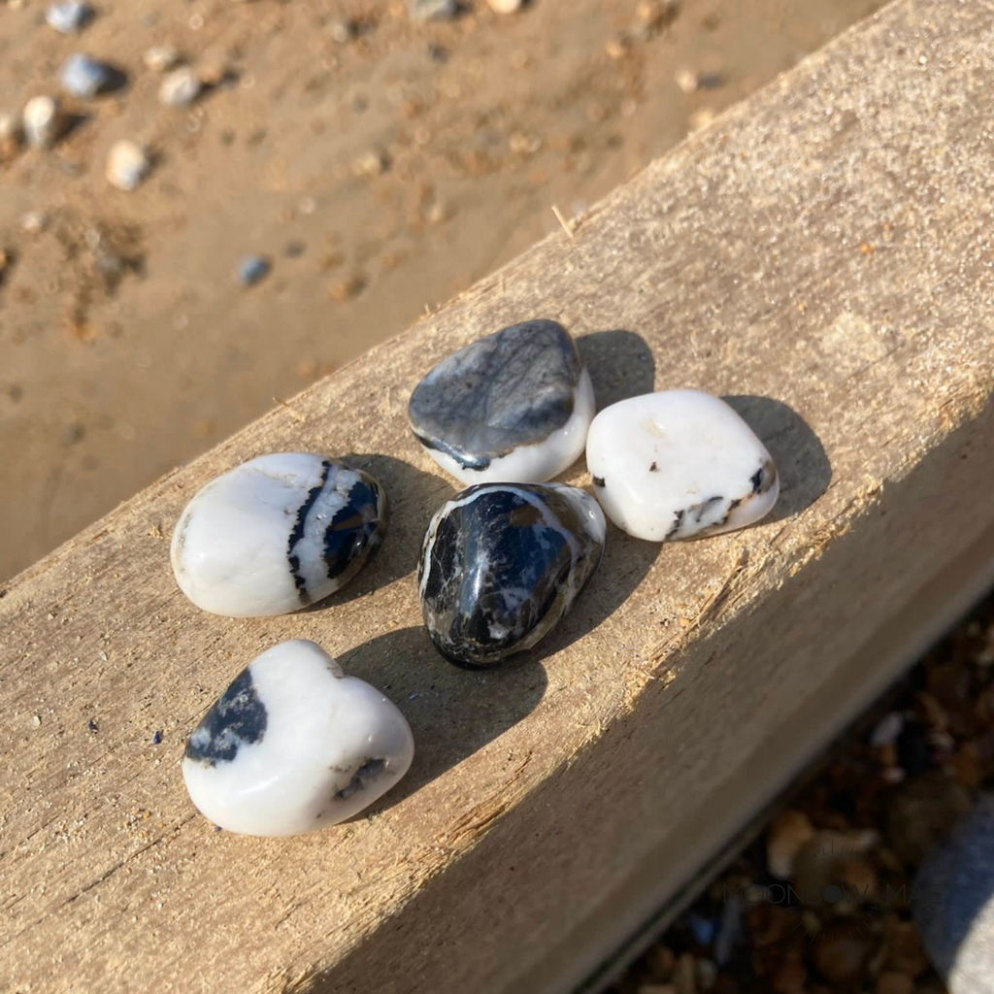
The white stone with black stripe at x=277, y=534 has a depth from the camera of 14.5 cm.
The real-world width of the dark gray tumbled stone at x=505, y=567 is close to 1.7 cm.
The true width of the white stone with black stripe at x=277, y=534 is 1.7 cm.
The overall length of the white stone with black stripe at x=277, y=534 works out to 2.4 cm.
